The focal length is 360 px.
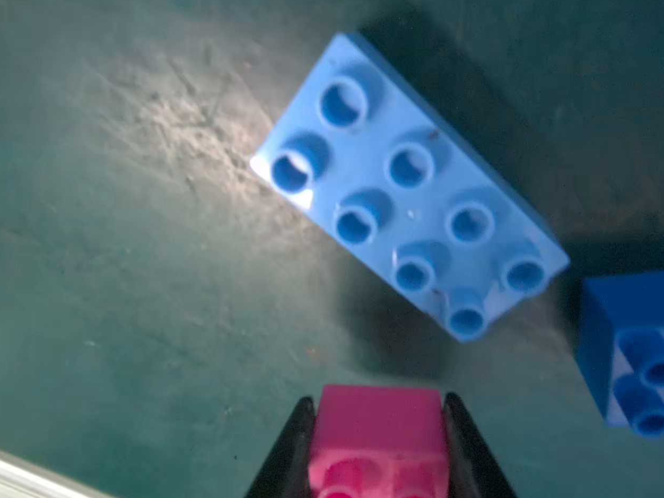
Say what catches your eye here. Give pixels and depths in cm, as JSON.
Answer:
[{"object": "pink brick", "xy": [380, 448], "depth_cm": 7.3}, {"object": "long light blue brick", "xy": [407, 196], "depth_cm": 6.9}]

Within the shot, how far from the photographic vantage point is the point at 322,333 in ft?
0.40

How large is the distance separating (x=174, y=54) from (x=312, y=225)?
5.2cm

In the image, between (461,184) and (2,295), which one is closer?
(461,184)

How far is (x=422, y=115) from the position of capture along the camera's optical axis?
6.2cm

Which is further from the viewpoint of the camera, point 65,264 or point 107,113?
point 65,264

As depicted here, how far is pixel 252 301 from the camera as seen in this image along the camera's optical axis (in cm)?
12.0

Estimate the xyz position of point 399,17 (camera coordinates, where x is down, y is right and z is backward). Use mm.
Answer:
(-48, 15, -75)

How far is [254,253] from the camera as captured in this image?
0.11m

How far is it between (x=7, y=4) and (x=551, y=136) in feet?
0.44

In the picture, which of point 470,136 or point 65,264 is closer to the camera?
point 470,136

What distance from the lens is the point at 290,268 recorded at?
0.11 m

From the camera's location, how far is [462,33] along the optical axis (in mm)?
74

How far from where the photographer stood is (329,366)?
0.13 metres

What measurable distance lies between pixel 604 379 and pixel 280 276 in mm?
92

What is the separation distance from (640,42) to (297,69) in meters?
0.08

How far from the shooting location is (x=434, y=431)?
0.08 metres

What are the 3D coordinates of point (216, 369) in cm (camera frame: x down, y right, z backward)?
(4.1, -4.1, -13.7)
